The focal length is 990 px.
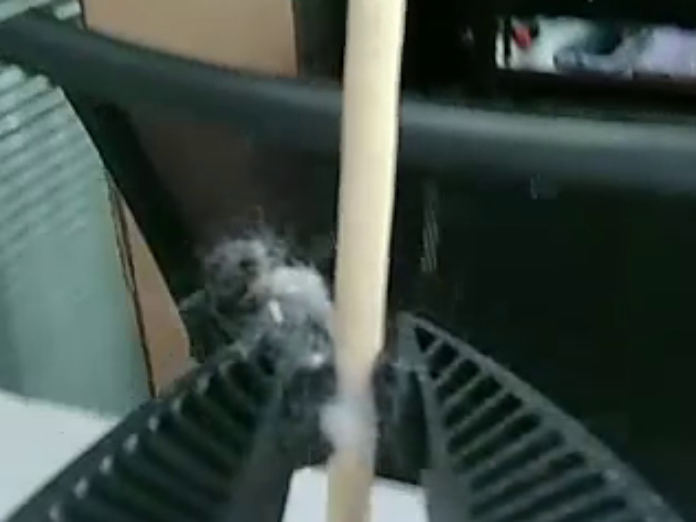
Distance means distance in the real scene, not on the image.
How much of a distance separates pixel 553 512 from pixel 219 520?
0.031m

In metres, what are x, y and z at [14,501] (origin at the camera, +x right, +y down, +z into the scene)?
(-0.143, 0.103, 0.447)

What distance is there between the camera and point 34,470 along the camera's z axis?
0.462 meters

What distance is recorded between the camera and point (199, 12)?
1.239m

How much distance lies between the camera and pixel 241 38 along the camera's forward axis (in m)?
1.352

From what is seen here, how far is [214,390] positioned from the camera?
0.114 m

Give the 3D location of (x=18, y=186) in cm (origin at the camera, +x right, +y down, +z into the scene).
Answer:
(-33.8, -7.8, 104.2)

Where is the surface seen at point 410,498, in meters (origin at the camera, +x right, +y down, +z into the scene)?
(0.028, 0.103, 0.440)

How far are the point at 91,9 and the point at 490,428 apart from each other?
1029 mm

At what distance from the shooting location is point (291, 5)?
1.488 metres

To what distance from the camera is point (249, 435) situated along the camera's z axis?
0.108m

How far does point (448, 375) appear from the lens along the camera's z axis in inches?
4.63

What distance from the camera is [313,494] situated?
1.447ft

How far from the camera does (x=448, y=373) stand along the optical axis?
0.118 m
